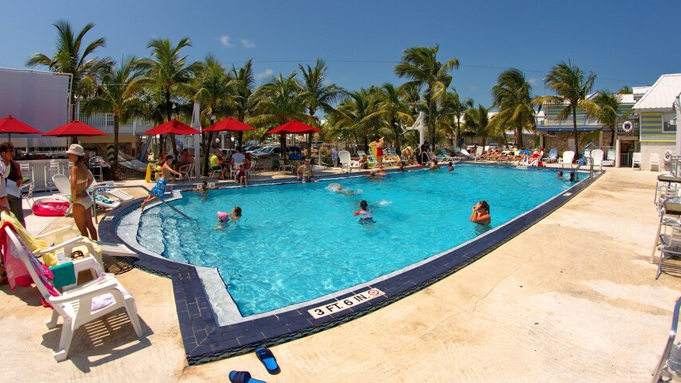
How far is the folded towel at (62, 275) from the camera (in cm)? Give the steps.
Edges: (52, 280), (75, 273)
True size ≈ 24.4 cm
Size in the image = √((75 − 52)² + (280 − 273)²) = 24 px
Focal length ≈ 350 px
Distance from the camera = focal length × true size / size in the image = 350 × 24.4 / 24 = 355.8 cm
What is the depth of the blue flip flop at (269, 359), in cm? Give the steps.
Edges: (259, 348), (278, 374)
True size ≈ 25.2 cm
Size in the image = √((278 − 259)² + (374 − 348)²) = 32 px
Distance from the camera = focal length × true size / size in the image = 350 × 25.2 / 32 = 275.6 cm
